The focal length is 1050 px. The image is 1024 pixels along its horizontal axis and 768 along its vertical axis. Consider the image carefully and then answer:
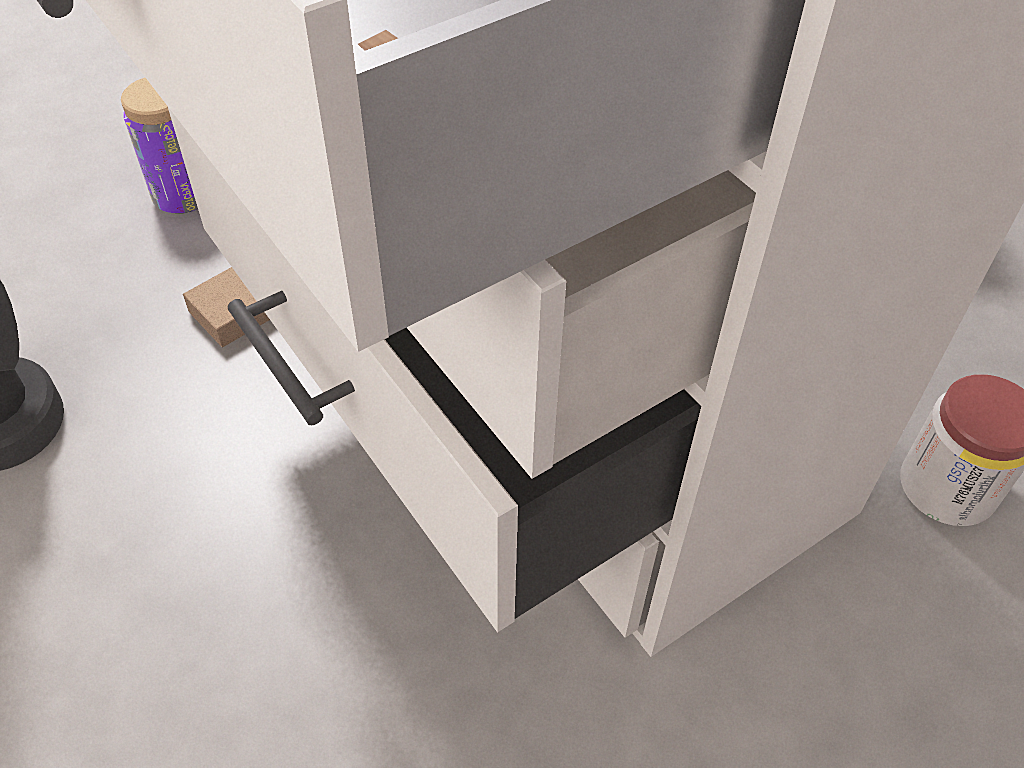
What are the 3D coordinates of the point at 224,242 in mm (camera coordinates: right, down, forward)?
(-211, -104, 769)

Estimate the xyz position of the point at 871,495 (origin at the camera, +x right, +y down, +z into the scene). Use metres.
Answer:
(0.294, 0.091, 0.858)

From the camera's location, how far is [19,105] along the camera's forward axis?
1159 mm

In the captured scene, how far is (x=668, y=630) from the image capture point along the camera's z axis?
749 mm

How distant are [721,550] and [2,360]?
54.3 centimetres

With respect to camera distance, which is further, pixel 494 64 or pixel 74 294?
pixel 74 294

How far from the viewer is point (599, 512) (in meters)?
0.582

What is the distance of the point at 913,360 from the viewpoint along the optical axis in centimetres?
66.1

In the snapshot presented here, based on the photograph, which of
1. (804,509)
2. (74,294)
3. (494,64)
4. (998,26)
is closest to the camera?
(494,64)

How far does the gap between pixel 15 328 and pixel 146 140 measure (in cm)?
23.8

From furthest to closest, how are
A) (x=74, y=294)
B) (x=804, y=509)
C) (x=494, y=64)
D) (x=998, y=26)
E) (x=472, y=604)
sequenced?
(x=74, y=294) → (x=472, y=604) → (x=804, y=509) → (x=998, y=26) → (x=494, y=64)

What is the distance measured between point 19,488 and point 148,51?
545mm

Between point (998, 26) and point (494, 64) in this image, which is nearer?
point (494, 64)

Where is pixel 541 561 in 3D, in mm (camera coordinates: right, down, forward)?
(16, 98, 581)

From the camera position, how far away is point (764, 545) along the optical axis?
74.6 cm

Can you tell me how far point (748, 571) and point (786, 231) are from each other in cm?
38.8

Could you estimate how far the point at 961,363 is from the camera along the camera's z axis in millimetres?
946

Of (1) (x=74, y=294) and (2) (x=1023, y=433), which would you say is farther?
(1) (x=74, y=294)

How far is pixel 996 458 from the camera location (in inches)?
30.13

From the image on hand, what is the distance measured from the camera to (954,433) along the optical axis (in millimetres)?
774

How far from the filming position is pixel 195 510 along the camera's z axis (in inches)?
33.13

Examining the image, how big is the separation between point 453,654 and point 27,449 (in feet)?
1.285

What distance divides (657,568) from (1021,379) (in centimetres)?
44.3
